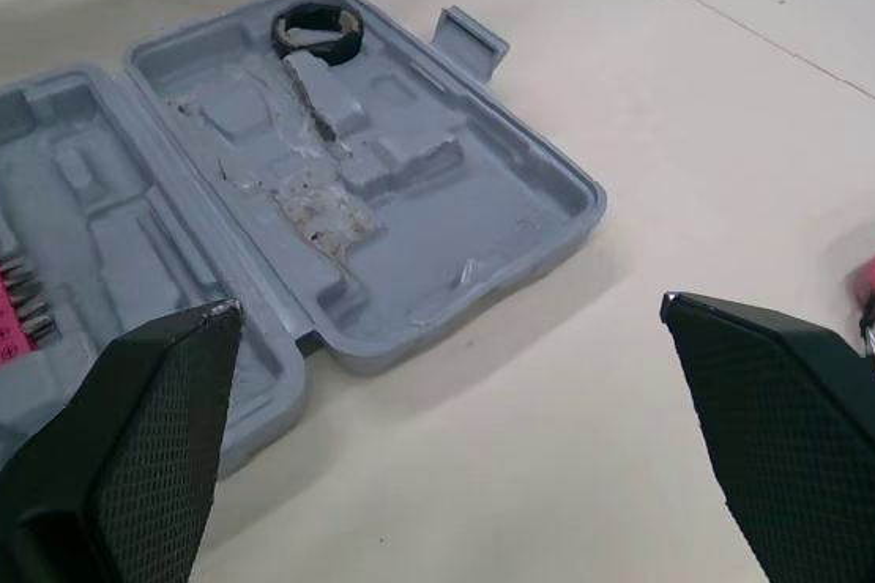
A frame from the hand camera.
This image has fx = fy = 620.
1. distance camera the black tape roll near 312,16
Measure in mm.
~313 millimetres
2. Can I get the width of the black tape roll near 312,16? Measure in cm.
~4.5 centimetres
